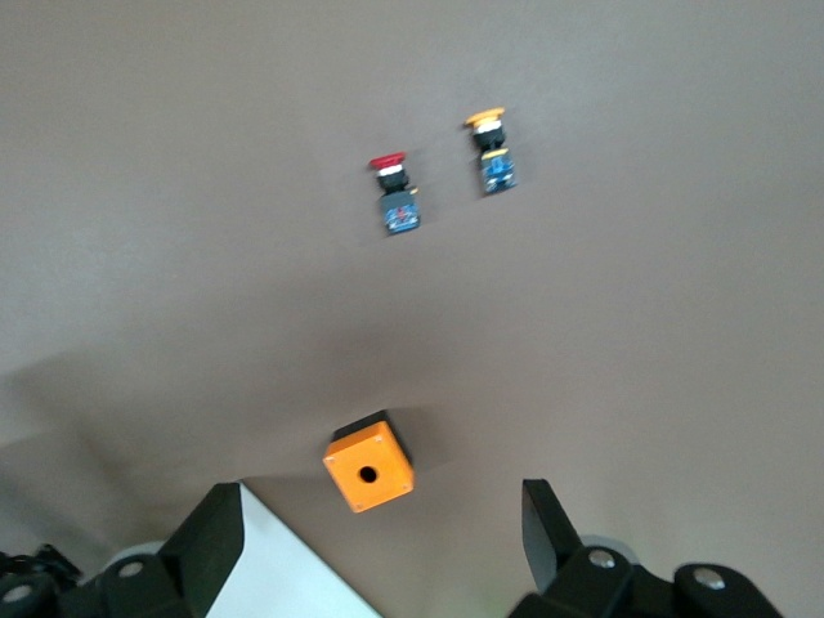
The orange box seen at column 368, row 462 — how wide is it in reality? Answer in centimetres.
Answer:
Close to 8.3 cm.
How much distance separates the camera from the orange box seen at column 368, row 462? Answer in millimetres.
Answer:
It's 541 mm away.
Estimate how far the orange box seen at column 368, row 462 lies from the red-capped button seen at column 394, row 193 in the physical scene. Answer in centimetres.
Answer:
The distance is about 28.8 cm.
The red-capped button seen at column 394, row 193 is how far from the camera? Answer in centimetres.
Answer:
It's about 51.1 cm away.
